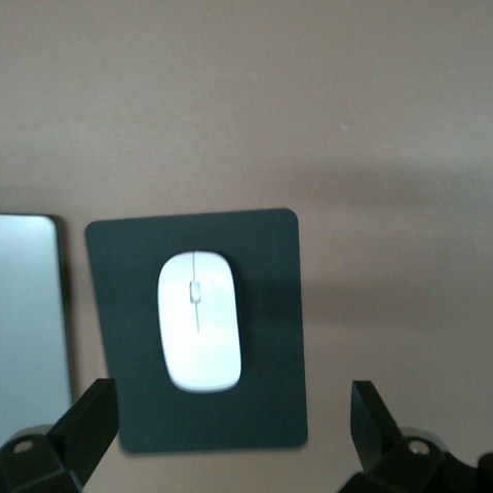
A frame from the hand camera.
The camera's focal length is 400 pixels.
the mouse measured width: 59 mm.
distance camera to the mouse: 299 mm.
the mouse real-world length: 113 mm.
